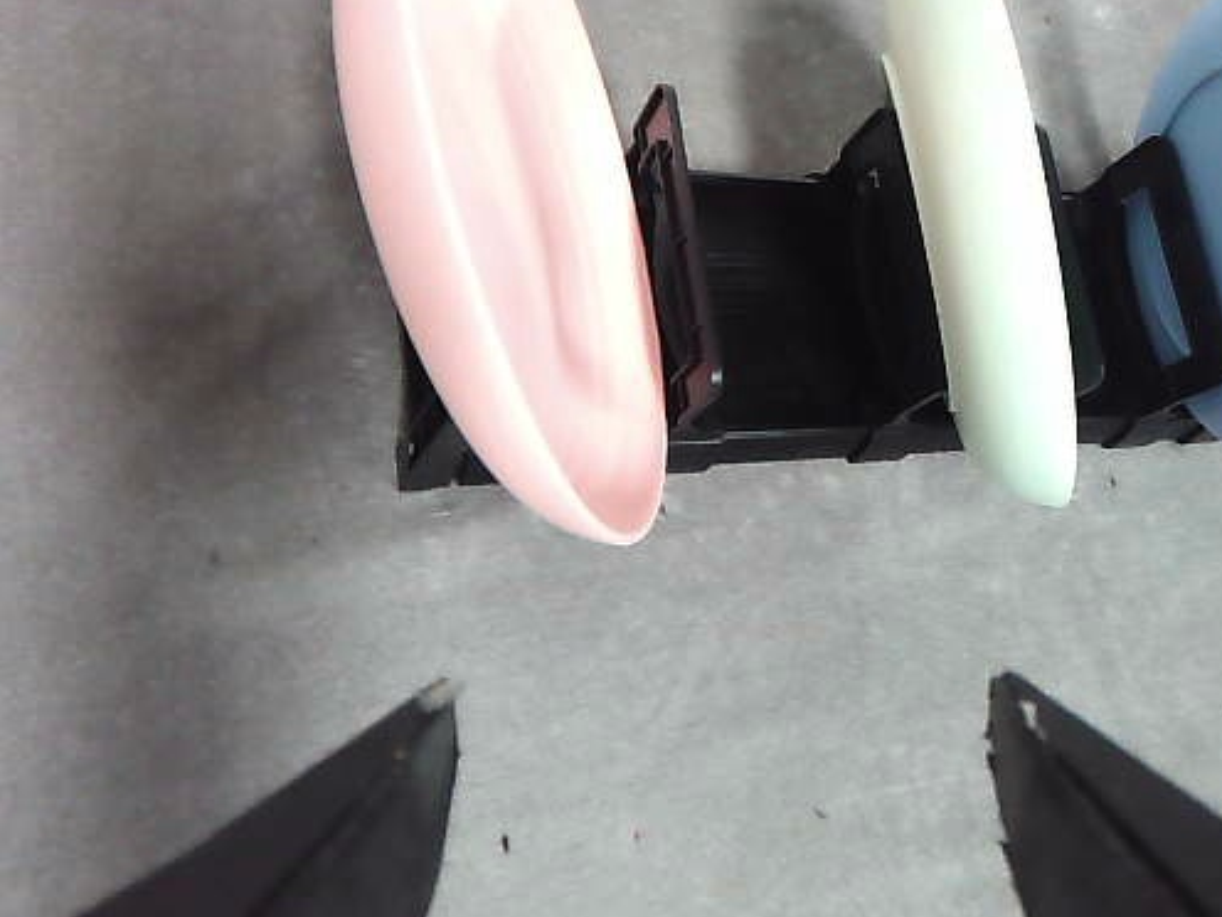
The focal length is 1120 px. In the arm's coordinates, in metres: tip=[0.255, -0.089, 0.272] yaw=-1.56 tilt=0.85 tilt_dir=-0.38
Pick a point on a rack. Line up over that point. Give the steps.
Rack: pixel (782, 324)
Going straight down, the gripper lands at: (404, 854)
Error right in the picture ≈ 0.119 m
Error up in the picture ≈ 0.194 m
Picture right, in the arm's axes = (cos(yaw), sin(yaw)) = (cos(-1.56), sin(-1.56)) = (0.011, -1.000)
Picture up, in the arm's axes = (-sin(yaw), cos(yaw)) = (1.000, 0.011)
Move = error right × picture right + error up × picture up = 0.119 × (0.011, -1.000) + 0.194 × (1.000, 0.011) = (0.195, -0.117) m
Target = tip + move = (0.255, -0.089) + (0.195, -0.117) = (0.450, -0.206) m
Distance to move = √(0.195² + (-0.117)²) = 0.227 m
Lined up before moving (within 0.02 m)? 0.227 ≥ 0.02, so no
